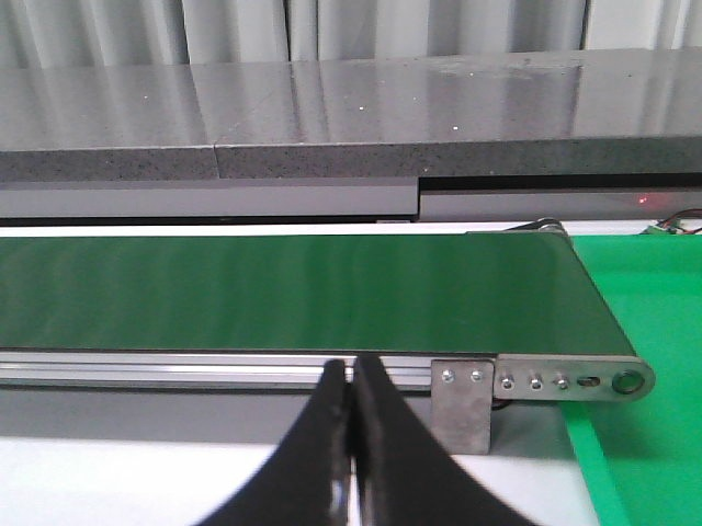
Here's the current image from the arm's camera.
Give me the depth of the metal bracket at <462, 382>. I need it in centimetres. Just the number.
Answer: 30.4
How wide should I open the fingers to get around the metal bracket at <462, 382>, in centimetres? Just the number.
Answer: 3.4
